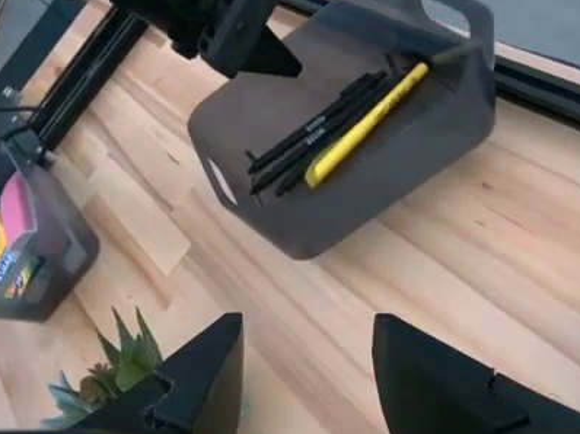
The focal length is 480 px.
Compared with the jaws, the yellow pen at (366,127) is off to the right.
The forward distance from the fingertips along the gripper's pointing direction to the yellow pen at (366,127) is 25.4 centimetres.
